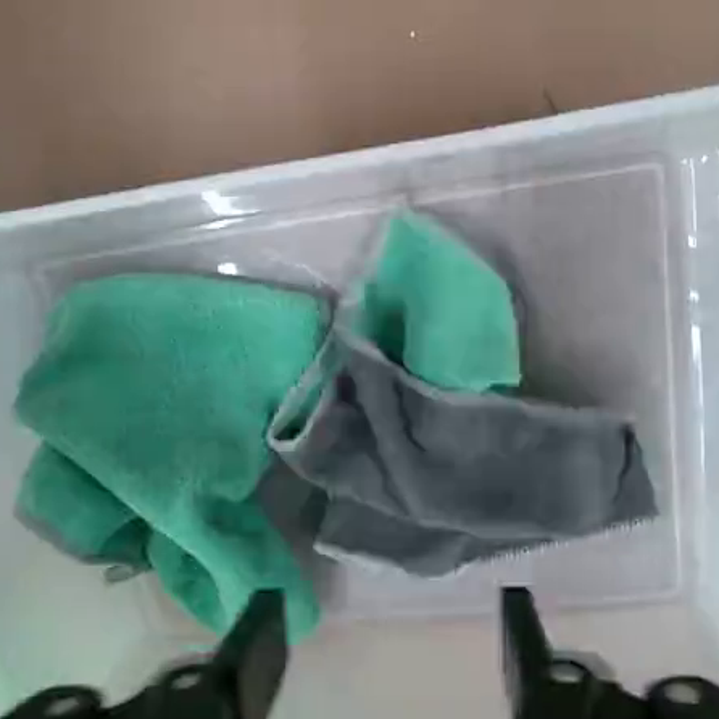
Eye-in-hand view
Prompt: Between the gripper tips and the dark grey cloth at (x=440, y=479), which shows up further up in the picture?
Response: the dark grey cloth at (x=440, y=479)

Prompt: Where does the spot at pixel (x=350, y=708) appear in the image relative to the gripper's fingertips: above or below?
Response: below

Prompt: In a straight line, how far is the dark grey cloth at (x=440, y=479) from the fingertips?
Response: about 10.7 centimetres

